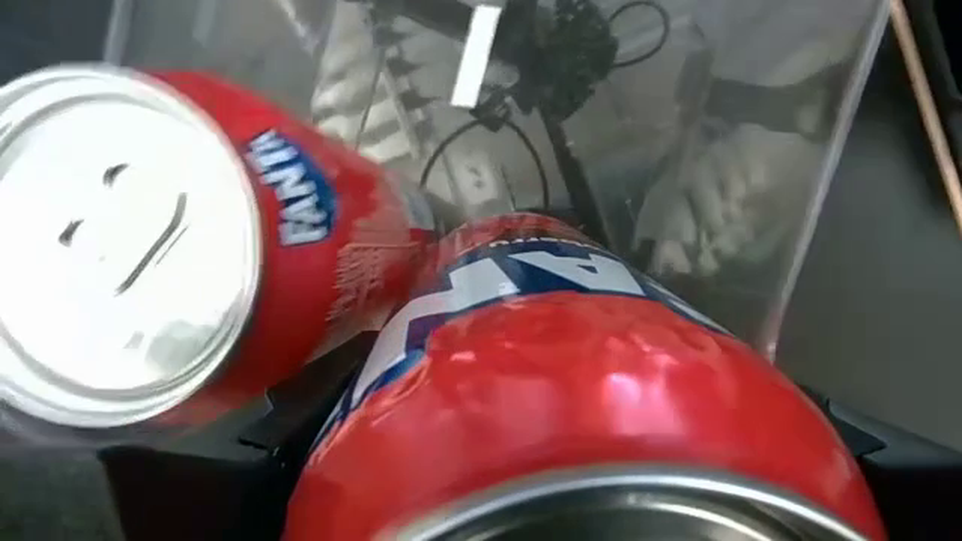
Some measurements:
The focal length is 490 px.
> From fingertips to the red soda can at (559, 412), what's the distance (centimeters)?
6 cm
